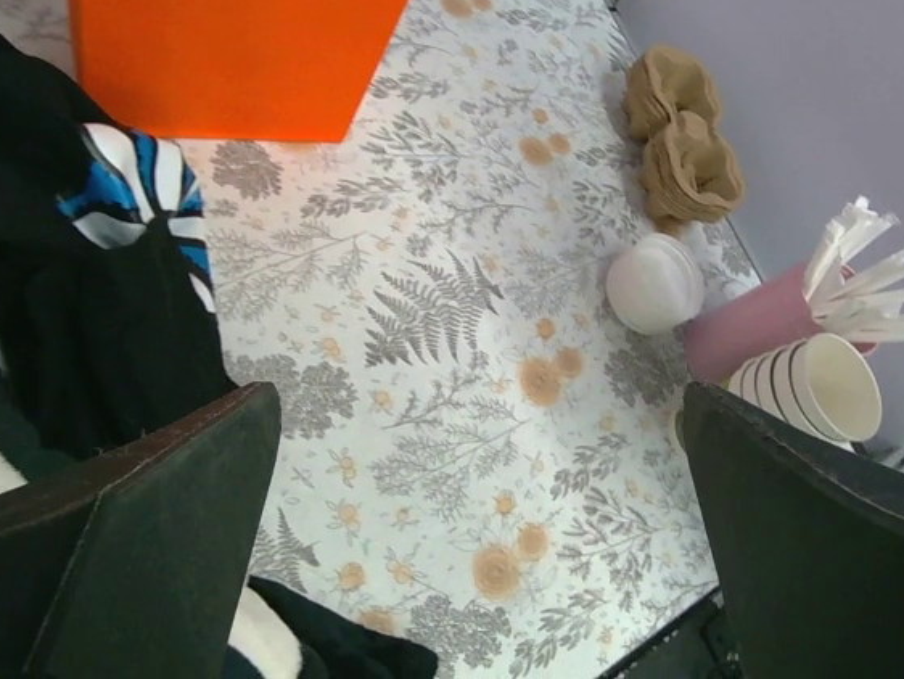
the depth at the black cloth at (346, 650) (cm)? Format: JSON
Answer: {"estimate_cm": 44.9}
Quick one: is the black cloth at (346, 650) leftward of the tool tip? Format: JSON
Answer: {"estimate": true}
